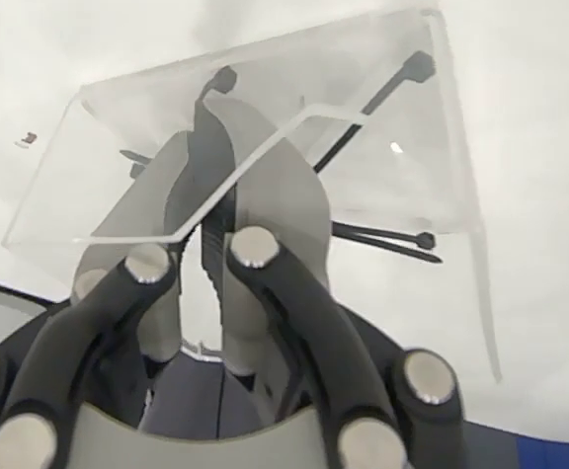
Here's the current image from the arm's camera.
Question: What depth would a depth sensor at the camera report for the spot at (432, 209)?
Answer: 15.9 cm.

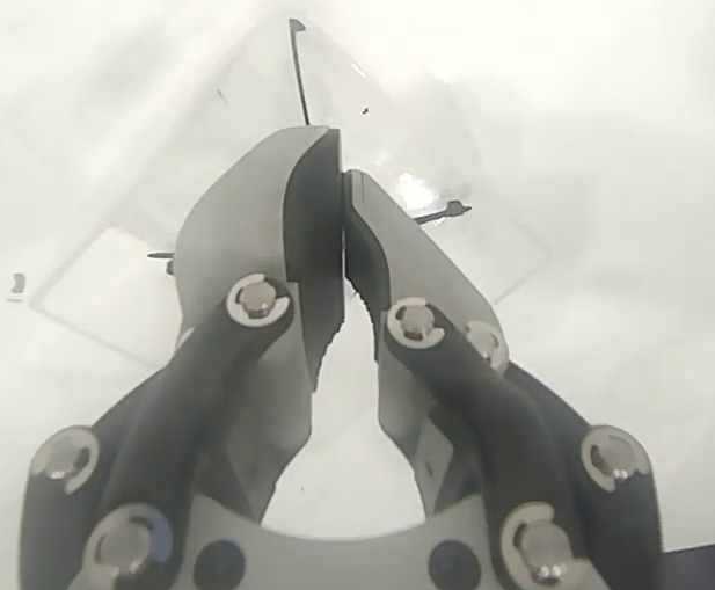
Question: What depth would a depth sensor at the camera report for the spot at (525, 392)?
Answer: 8.0 cm.

